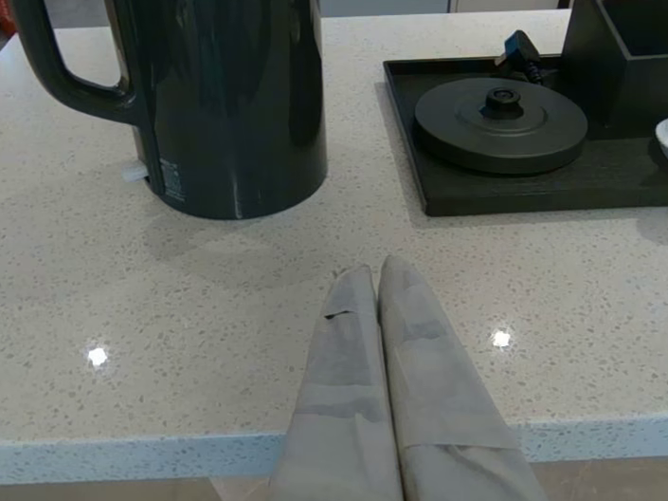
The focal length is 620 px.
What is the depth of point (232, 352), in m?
0.359
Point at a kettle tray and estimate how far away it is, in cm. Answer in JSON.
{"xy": [622, 193], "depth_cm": 43.8}
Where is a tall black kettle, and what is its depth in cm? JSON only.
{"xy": [228, 83], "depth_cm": 38.8}
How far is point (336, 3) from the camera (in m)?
1.873
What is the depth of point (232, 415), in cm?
32.7
